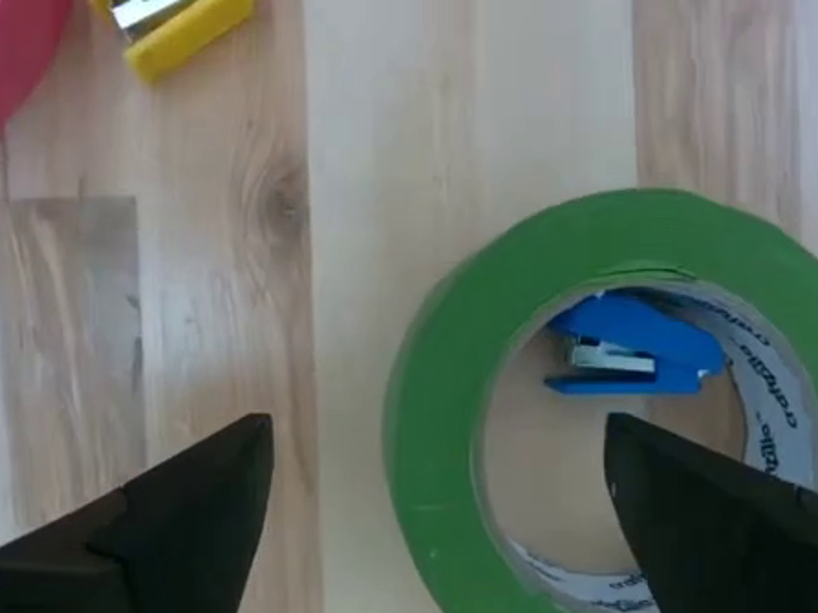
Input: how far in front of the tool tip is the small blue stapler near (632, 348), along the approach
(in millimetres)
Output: The small blue stapler near (632, 348) is 33 mm ahead.
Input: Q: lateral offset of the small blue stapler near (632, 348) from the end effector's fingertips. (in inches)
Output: Roughly 1.8 in right.
